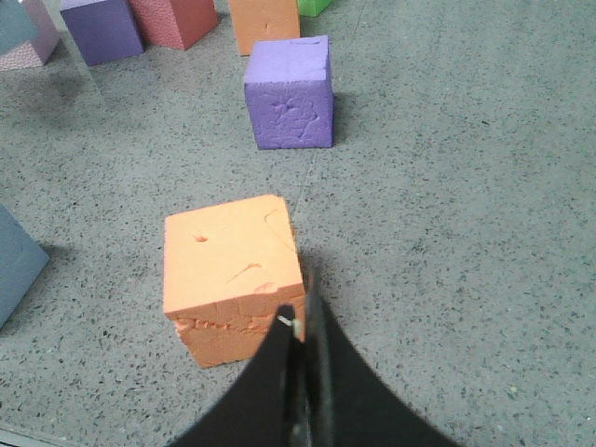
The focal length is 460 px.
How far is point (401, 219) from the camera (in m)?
0.298
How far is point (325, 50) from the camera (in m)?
0.333
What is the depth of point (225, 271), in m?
0.213
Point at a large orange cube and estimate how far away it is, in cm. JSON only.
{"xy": [233, 267], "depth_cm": 21.4}
